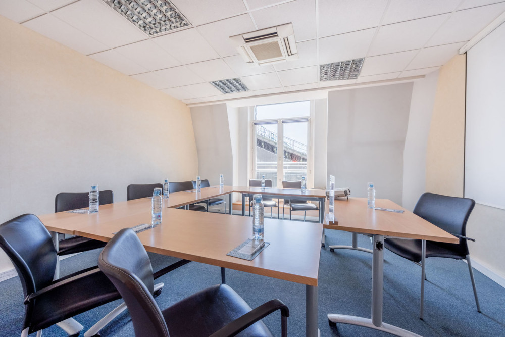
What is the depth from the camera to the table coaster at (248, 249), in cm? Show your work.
Opposite edges: (226, 254), (270, 242)
Real span across the view ~ 22.5 cm
Apparent span = sqrt((270 - 226)**2 + (254 - 242)**2) = 46 px
Focal length ~ 200 px
Depth = focal length * real span / apparent span = 200 * 22.5 / 46 = 97.8 cm
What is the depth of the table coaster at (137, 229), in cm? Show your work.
Opposite edges: (112, 233), (156, 225)
Real span across the view ~ 31.8 cm
Apparent span = sqrt((156 - 112)**2 + (233 - 225)**2) = 45 px
Depth = focal length * real span / apparent span = 200 * 31.8 / 45 = 141.3 cm
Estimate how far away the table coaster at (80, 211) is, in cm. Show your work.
Opposite edges: (66, 211), (89, 210)
Real span across the view ~ 22.8 cm
Apparent span = sqrt((89 - 66)**2 + (211 - 210)**2) = 23 px
Depth = focal length * real span / apparent span = 200 * 22.8 / 23 = 198.3 cm
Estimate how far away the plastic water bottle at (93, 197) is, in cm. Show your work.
Opposite edges: (94, 185), (94, 212)
Real span across the view ~ 26.1 cm
Apparent span = 212 - 185 = 27 px
Depth = focal length * real span / apparent span = 200 * 26.1 / 27 = 193.3 cm
